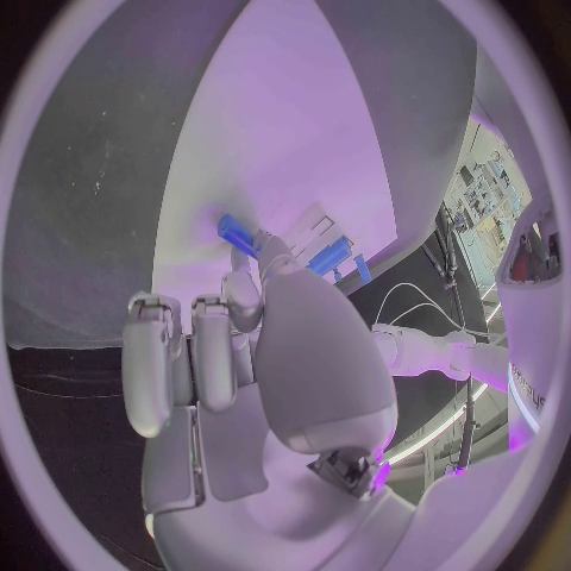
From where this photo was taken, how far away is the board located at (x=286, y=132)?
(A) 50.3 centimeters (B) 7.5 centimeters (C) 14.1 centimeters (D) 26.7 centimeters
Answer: (B)
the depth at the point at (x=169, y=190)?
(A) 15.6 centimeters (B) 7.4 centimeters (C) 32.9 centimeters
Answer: (B)
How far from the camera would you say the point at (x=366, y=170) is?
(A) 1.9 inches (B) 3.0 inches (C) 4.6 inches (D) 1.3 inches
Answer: (C)
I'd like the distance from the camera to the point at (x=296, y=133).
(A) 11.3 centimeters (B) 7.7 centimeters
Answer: (B)
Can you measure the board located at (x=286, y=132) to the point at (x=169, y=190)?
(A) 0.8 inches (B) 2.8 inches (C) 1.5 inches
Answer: (B)
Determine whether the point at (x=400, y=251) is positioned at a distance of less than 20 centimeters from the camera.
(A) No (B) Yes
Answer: (A)
